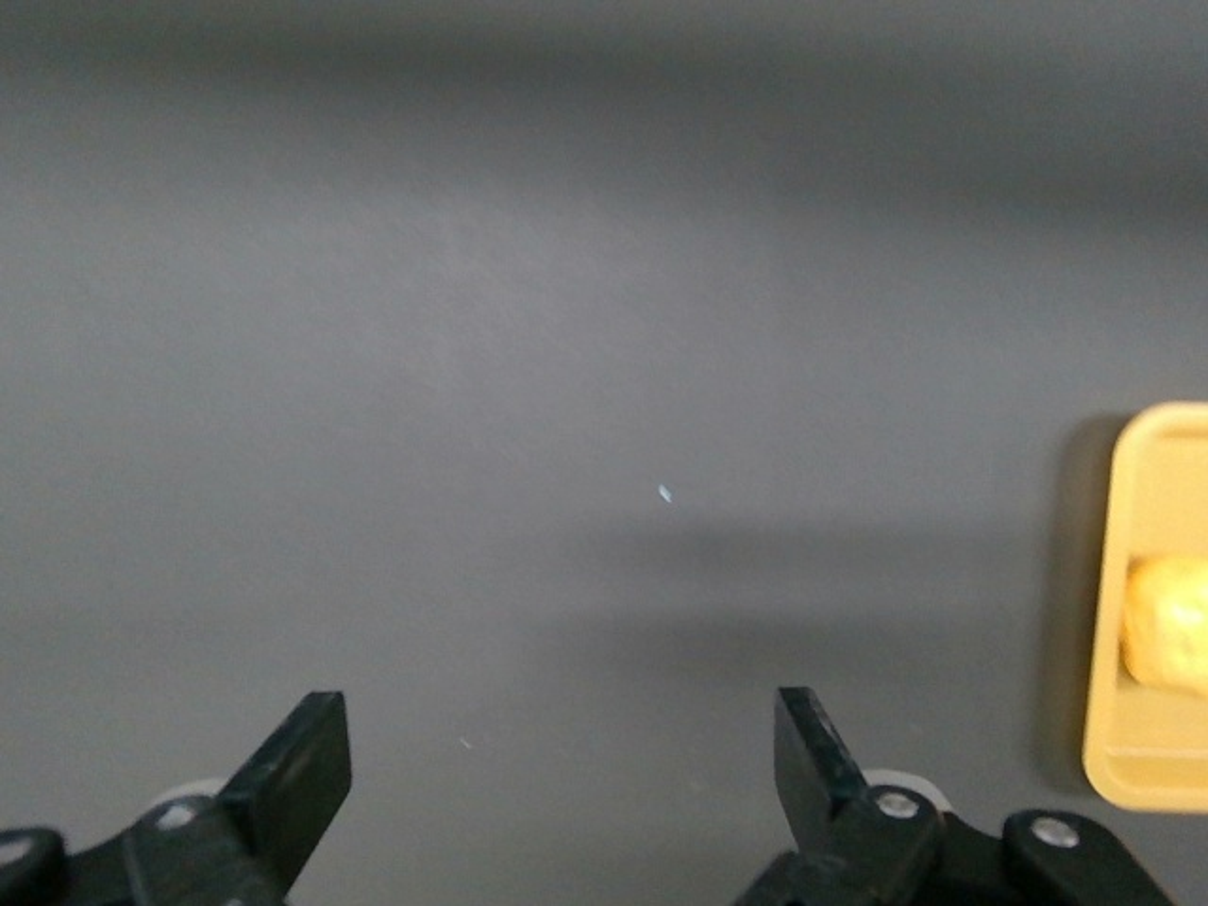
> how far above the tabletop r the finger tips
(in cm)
31.9 centimetres.
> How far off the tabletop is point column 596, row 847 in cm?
0.0 centimetres.
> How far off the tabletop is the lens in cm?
47.5 centimetres.
